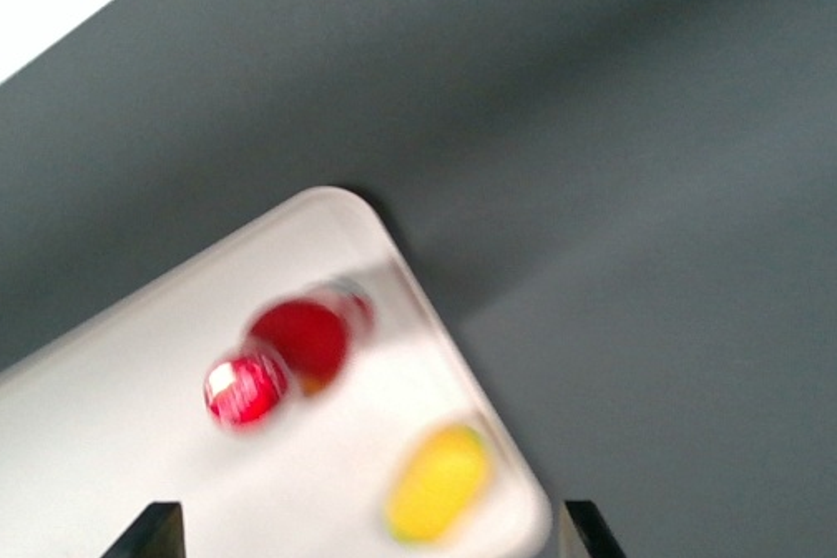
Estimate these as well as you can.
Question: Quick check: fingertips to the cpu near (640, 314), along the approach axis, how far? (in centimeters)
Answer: Not in the image

